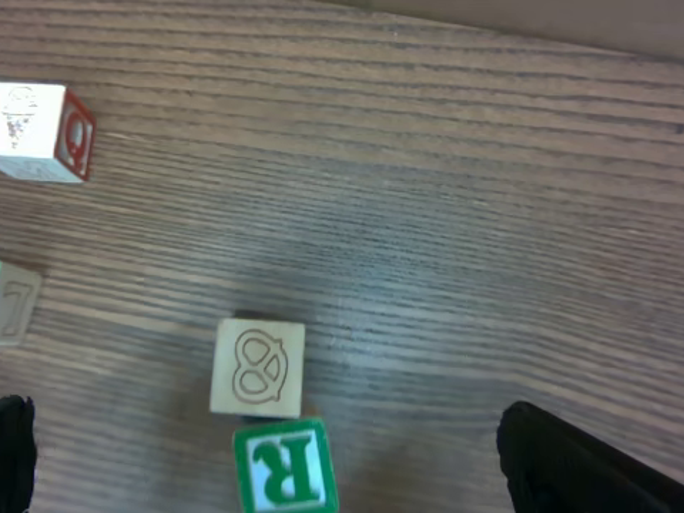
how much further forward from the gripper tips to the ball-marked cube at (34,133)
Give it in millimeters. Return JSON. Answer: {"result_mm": 98}
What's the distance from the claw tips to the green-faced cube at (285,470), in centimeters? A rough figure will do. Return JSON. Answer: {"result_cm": 6}
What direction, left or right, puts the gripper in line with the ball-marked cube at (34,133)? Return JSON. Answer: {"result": "left"}
